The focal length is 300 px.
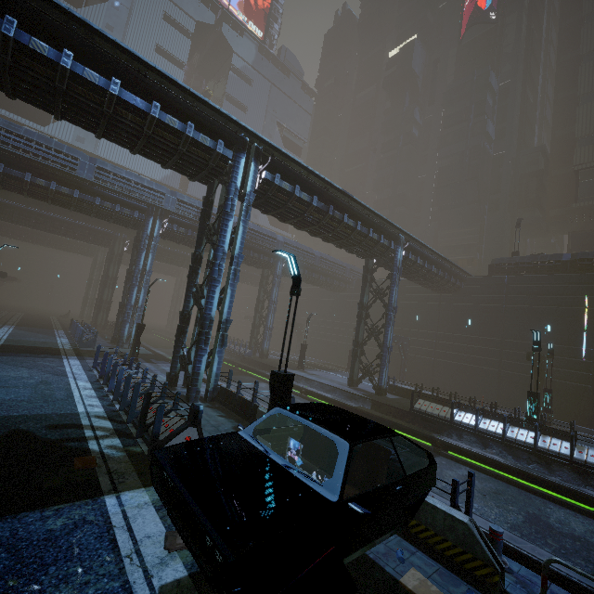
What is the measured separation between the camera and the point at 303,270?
3634 cm

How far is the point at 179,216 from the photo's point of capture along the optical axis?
2659 centimetres

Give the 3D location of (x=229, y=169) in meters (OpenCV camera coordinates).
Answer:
(-3.63, -6.89, 16.03)

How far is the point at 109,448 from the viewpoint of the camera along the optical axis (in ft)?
24.5

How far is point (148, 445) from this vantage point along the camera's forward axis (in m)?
7.38

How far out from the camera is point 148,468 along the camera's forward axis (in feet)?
22.5

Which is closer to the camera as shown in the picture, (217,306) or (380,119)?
(217,306)

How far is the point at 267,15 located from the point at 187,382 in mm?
79524

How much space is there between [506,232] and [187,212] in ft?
141

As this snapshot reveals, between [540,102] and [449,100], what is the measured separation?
70.4ft

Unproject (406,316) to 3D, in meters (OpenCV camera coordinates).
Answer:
(12.96, 2.24, 35.00)

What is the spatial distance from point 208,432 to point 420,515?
6445mm

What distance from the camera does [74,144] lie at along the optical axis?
41.2 meters

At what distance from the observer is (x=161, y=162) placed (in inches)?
534

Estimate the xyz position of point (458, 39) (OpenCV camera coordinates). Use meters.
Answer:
(28.92, -46.26, 53.34)

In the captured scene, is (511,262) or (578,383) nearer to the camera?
(578,383)

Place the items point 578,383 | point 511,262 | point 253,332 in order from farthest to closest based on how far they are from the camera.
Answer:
1. point 253,332
2. point 511,262
3. point 578,383

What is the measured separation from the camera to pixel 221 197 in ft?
52.0

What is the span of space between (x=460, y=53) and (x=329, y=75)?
33883 millimetres

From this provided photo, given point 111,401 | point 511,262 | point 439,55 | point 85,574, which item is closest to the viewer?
point 85,574

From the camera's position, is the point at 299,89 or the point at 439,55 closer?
the point at 439,55

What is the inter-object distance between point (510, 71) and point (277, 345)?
5735 centimetres

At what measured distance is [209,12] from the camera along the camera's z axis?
2125 inches
